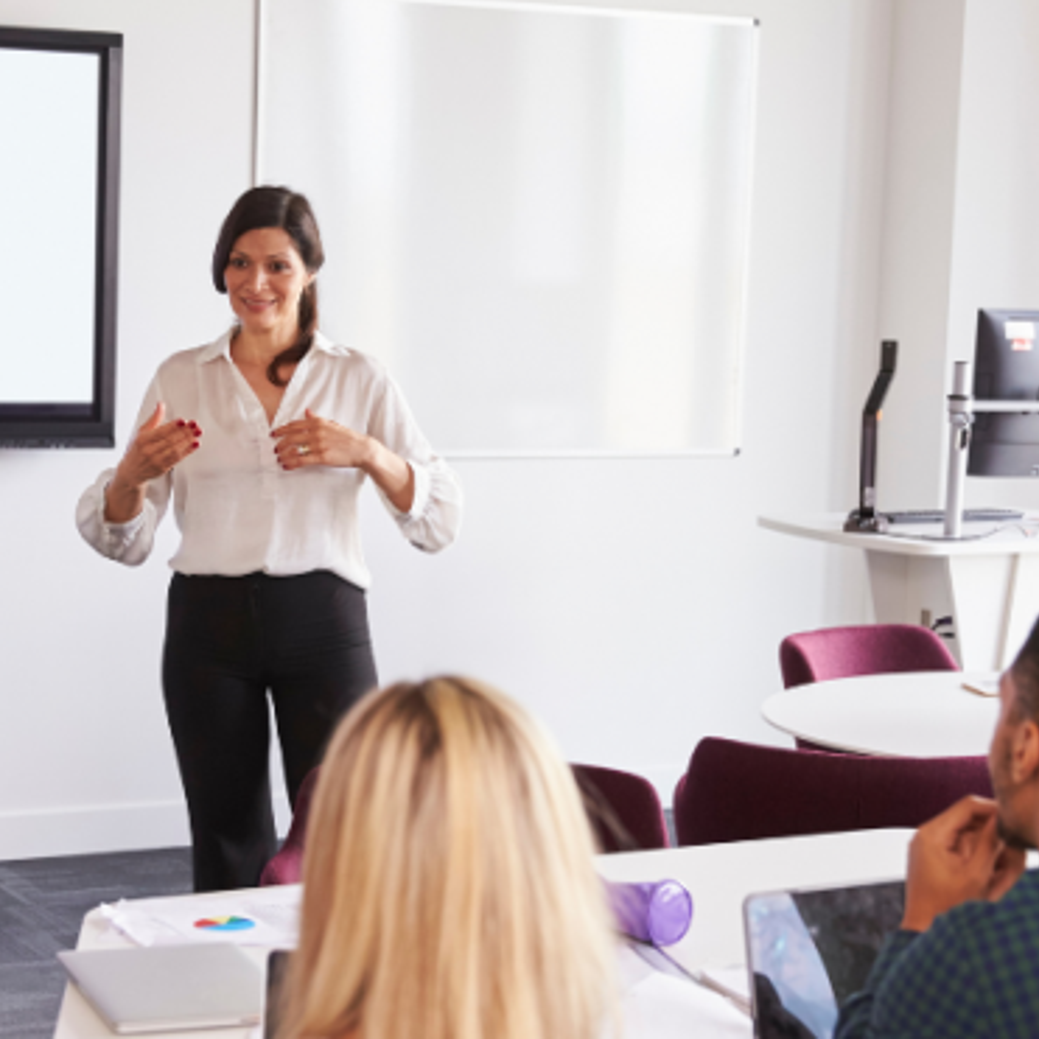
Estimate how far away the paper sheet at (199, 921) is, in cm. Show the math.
Endpoints: (103, 916), (299, 916)
Physical size: about 22.1 cm
Apparent size = 299 - 103 = 196 px
Focal length: about 1810 px
Depth = focal length * physical size / apparent size = 1810 * 22.1 / 196 = 204.1 cm
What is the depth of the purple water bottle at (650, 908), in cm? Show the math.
Endpoints: (610, 907), (694, 907)
Physical size: about 9.3 cm
Apparent size = 694 - 610 = 84 px
Depth = focal length * physical size / apparent size = 1810 * 9.3 / 84 = 200.4 cm
